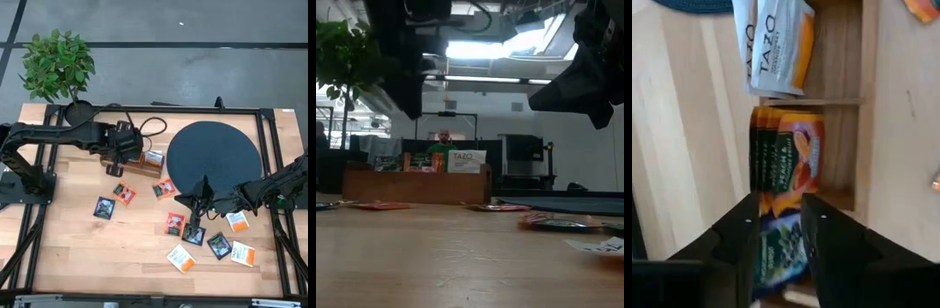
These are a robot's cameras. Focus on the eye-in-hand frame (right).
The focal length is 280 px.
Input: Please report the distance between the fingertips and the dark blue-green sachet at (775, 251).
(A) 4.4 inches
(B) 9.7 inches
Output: (A)
